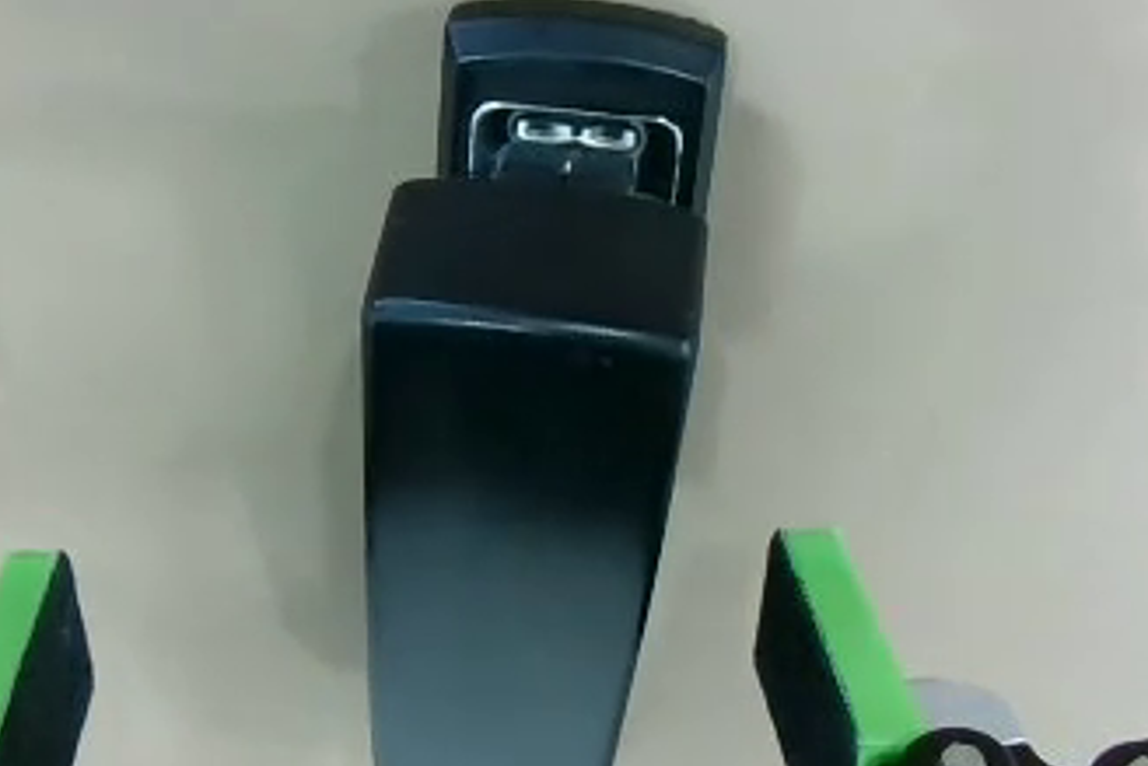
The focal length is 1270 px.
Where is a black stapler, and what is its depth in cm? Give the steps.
Pixel: (533, 512)
Edge pixels: (367, 424), (675, 468)
Apparent size = √((675 - 367)² + (468 - 424)²) = 311 px
Actual size ≈ 2.6 cm
Depth = focal length × actual size / apparent size = 1270 × 2.6 / 311 = 10.6 cm
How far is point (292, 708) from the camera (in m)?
0.197
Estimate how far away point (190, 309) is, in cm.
17.1
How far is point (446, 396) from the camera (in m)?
0.104
